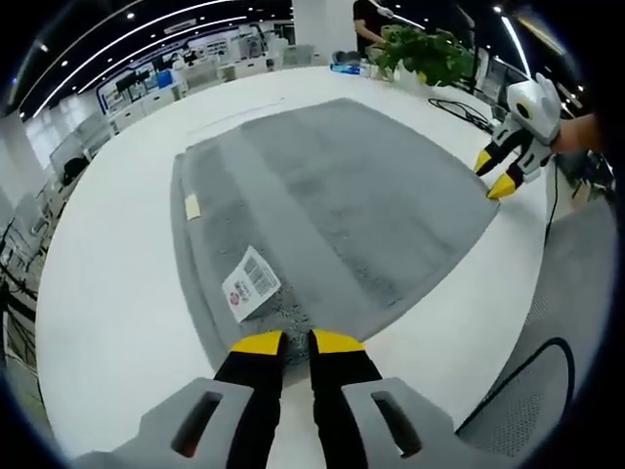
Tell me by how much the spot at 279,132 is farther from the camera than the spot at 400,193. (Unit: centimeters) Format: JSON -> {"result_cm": 9.3}
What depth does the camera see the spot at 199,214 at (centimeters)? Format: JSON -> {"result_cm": 19.7}
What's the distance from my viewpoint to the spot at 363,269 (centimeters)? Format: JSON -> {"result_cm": 15.2}
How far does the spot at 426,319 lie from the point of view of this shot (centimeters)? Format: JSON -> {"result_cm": 12.6}
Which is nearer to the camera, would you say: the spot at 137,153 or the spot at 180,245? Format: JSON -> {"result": "spot at 180,245"}
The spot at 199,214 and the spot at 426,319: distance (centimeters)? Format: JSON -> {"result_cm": 22.9}
